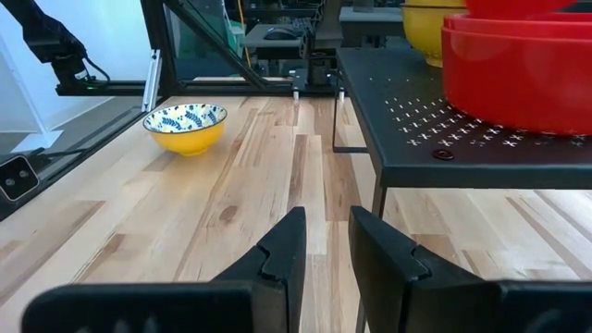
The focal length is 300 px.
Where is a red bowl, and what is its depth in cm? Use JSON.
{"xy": [519, 78], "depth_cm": 14.2}
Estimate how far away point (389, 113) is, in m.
0.184
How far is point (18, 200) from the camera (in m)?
0.354
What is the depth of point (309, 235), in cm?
31.6
